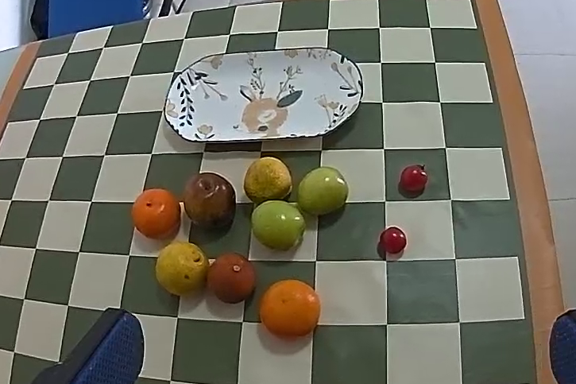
The depth of the green apple @ 276,222 is 532 mm.
The breadth of the green apple @ 276,222 is about 59 mm.
The depth of the floral plate is 673 mm.
From the viewpoint of this photo, the lemon @ 179,265 is 502 mm away.
